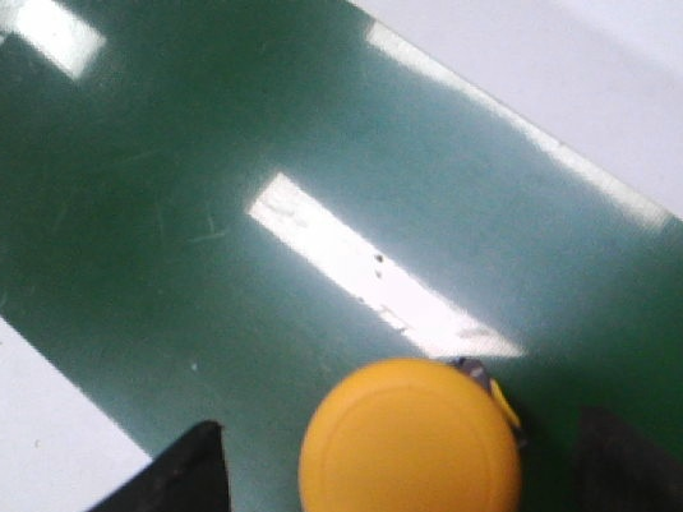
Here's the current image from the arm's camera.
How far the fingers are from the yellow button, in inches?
0.5 inches
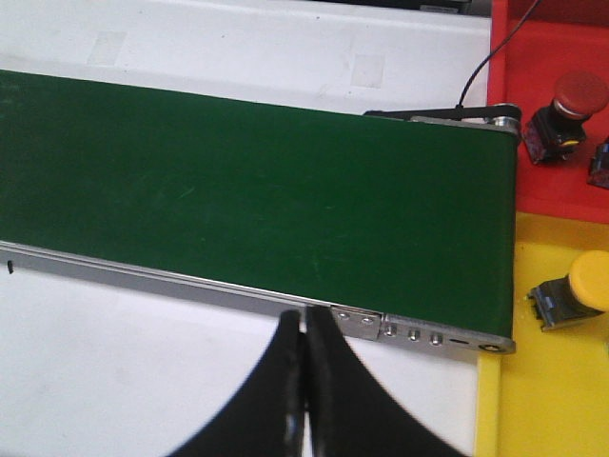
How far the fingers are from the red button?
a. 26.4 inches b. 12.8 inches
b
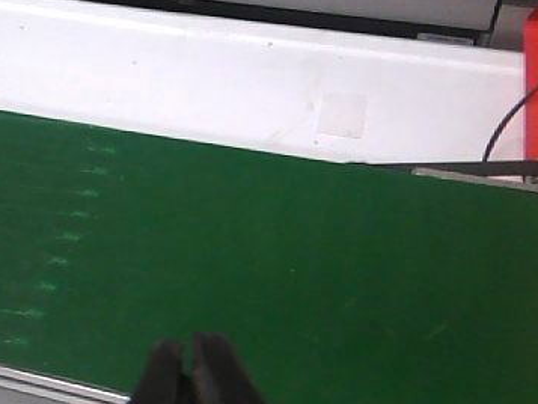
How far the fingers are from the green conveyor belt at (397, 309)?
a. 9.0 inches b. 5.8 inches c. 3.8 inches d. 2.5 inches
a
